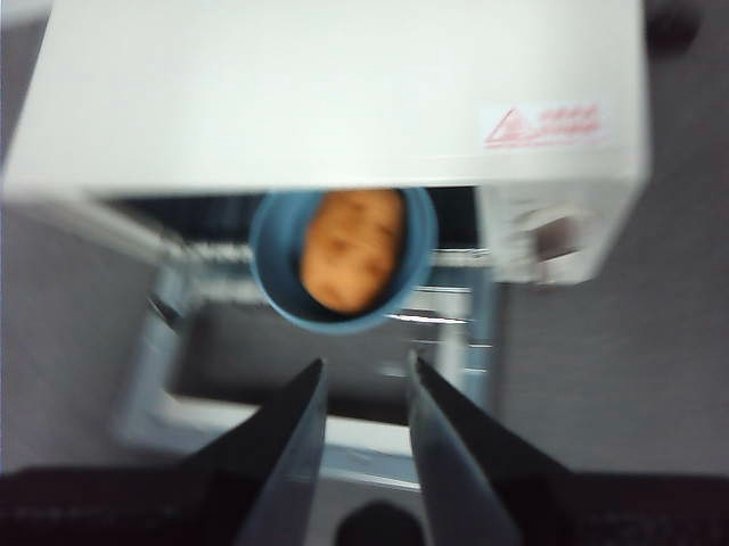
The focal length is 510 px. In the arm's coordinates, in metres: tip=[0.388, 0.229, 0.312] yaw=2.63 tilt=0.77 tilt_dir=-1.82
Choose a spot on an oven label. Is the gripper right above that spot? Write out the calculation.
Oven label: at (542, 127)
Where the gripper would land: (463, 436)
Gap right in the image ≈ 0.060 m
Gap up in the image ≈ 0.123 m
Image right, in the arm's axes = (cos(yaw), sin(yaw)) = (cos(2.63), sin(2.63)) = (-0.872, 0.490)
Image up, in the arm's axes = (-sin(yaw), cos(yaw)) = (-0.490, -0.872)
Move = gap right * image right + gap up * image up = 0.060 * (-0.872, 0.490) + 0.123 * (-0.490, -0.872) = (-0.113, -0.078) m
New position = tip + move = (0.388, 0.229) + (-0.113, -0.078) = (0.275, 0.151) m
Distance to move = sqrt((-0.113)^2 + (-0.078)^2) = 0.137 m
Lined up (within 0.02 m)? 0.137 >= 0.02, so no
